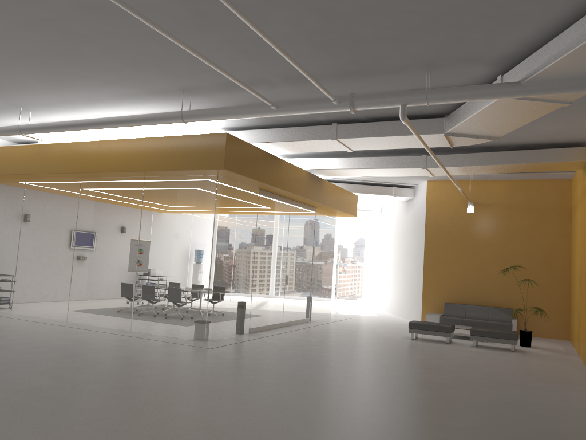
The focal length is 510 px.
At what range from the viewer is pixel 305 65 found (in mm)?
7391

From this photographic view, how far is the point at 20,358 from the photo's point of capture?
7.39m

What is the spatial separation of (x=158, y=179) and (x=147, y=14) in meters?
5.02

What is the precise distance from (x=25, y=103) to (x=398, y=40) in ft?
25.5

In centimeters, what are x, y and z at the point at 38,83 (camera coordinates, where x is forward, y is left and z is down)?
(899, 451, -241)

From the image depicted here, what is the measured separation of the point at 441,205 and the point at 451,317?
3.51m

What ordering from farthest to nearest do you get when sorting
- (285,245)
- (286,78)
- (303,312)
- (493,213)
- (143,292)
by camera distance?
(493,213), (303,312), (285,245), (143,292), (286,78)

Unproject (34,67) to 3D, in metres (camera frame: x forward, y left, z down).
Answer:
(8.20, 4.19, -2.46)

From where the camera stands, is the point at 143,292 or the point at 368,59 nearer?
the point at 368,59

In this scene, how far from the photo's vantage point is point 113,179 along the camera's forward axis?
11290mm

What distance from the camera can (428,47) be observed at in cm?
653

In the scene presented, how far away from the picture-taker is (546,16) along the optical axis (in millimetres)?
5593

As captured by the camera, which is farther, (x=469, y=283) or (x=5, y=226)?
(x=469, y=283)

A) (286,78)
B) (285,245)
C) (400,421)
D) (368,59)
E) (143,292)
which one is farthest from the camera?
(285,245)

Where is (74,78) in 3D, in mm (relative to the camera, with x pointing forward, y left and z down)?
(8601, 3700, -2391)

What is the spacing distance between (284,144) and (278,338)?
164 inches

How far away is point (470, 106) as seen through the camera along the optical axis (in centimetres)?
807

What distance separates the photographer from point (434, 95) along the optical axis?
6983mm

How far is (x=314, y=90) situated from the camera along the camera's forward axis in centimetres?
841

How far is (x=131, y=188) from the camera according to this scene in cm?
1104

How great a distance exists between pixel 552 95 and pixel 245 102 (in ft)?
16.5

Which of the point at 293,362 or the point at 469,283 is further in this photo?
the point at 469,283

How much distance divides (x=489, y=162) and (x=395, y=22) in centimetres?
617
